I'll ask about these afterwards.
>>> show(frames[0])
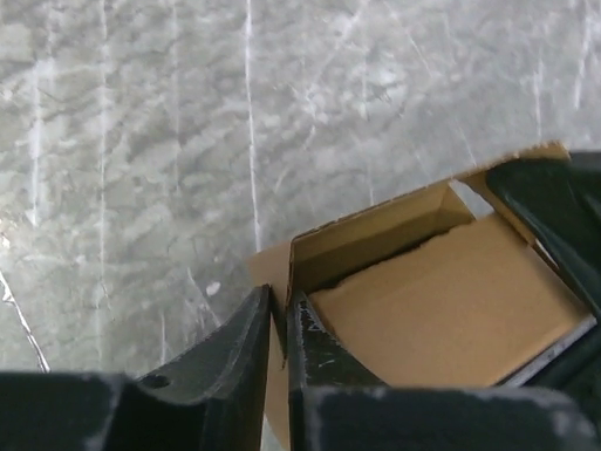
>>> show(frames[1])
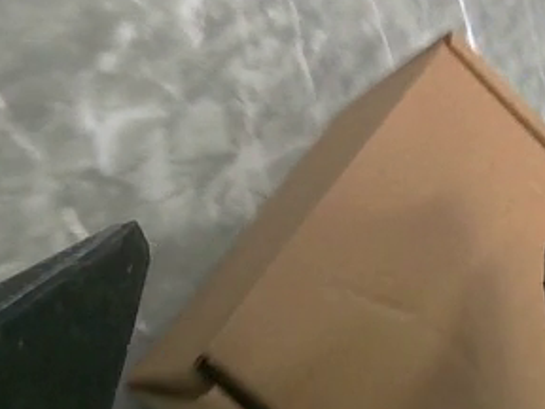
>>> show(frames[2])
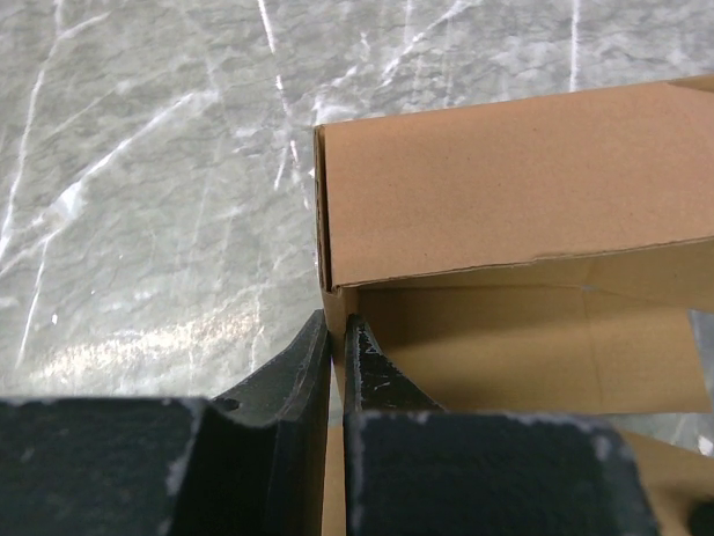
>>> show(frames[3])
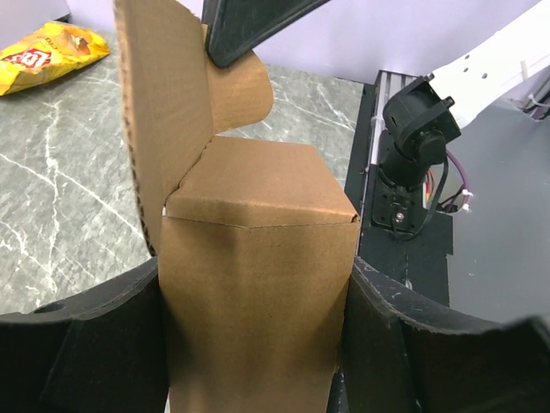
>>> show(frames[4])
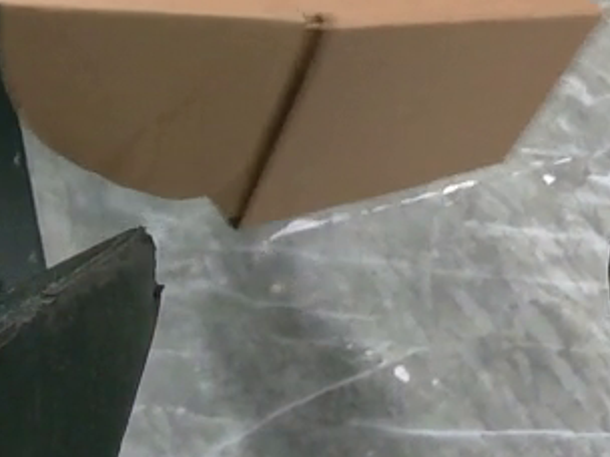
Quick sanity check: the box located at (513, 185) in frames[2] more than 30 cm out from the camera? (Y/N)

N

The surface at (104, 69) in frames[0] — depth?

The estimated depth of the surface at (104, 69) in frames[0] from the camera is 22.6 cm.

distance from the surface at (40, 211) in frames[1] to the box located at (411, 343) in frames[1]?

The direct distance between the surface at (40, 211) in frames[1] and the box located at (411, 343) in frames[1] works out to 10.2 cm.

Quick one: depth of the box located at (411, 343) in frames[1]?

The box located at (411, 343) in frames[1] has a depth from the camera of 16.2 cm.

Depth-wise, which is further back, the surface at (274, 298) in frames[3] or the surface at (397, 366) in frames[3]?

Measured from the camera, the farther of the surface at (274, 298) in frames[3] and the surface at (397, 366) in frames[3] is the surface at (274, 298) in frames[3].

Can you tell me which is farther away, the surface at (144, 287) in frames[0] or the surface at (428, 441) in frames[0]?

Of the surface at (144, 287) in frames[0] and the surface at (428, 441) in frames[0], the one with the larger depth is the surface at (144, 287) in frames[0].

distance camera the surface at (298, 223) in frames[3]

The distance between the lens and the surface at (298, 223) in frames[3] is 9.6 cm.

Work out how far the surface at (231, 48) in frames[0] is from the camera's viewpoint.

The range from the camera to the surface at (231, 48) in frames[0] is 25.3 cm.

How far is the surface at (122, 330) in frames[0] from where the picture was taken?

The range from the camera to the surface at (122, 330) in frames[0] is 21.9 cm.

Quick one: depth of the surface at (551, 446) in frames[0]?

Seen from the camera, the surface at (551, 446) in frames[0] lies at a depth of 3.1 cm.

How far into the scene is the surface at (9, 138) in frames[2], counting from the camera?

The range from the camera to the surface at (9, 138) in frames[2] is 22.6 cm.

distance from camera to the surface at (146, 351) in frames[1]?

Looking through the camera, the surface at (146, 351) in frames[1] is about 20.3 cm away.

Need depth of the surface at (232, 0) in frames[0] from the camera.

The range from the camera to the surface at (232, 0) in frames[0] is 25.6 cm.

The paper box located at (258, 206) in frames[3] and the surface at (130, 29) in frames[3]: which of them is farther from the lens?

Of the paper box located at (258, 206) in frames[3] and the surface at (130, 29) in frames[3], the one with the larger depth is the paper box located at (258, 206) in frames[3].

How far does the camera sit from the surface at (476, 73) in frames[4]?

The camera depth at the surface at (476, 73) in frames[4] is 19.0 cm.

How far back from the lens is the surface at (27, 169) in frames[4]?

The camera is separated from the surface at (27, 169) in frames[4] by 40.0 cm.

